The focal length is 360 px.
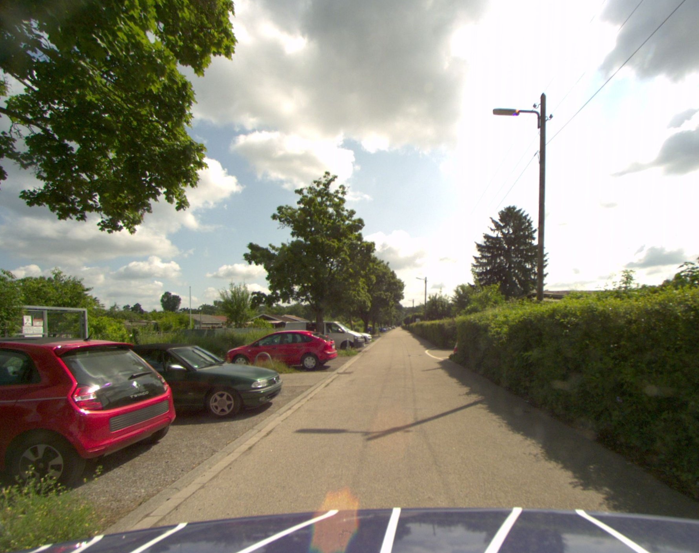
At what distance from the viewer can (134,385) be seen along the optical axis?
477 centimetres

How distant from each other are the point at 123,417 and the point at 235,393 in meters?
2.27

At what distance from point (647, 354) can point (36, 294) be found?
2161cm

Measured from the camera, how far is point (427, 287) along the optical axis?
45559 mm

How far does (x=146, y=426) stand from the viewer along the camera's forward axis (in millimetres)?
4475

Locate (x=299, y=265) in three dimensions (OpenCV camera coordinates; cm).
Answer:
(-222, -47, 1765)

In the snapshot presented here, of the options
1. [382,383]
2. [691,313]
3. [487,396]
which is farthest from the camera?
[382,383]

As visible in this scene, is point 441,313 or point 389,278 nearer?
point 389,278

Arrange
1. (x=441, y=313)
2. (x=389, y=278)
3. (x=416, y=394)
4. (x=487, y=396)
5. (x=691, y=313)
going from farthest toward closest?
(x=441, y=313)
(x=389, y=278)
(x=416, y=394)
(x=487, y=396)
(x=691, y=313)

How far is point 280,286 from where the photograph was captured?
1789 centimetres

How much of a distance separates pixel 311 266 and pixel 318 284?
1.99 metres

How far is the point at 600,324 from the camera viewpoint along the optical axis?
4.20 metres

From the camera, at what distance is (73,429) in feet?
12.3

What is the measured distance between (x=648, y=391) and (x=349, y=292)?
17.3m

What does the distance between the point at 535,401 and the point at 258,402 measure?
5153 millimetres

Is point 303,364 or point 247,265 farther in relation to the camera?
point 247,265

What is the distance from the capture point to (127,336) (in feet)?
50.8

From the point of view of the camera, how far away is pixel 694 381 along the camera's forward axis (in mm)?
2754

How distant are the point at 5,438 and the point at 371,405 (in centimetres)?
533

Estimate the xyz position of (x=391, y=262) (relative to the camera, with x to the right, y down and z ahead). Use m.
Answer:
(6.05, -1.78, 49.23)

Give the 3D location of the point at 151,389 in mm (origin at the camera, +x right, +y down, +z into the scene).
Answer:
(-2606, 1537, 5036)

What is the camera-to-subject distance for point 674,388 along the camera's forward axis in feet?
9.73
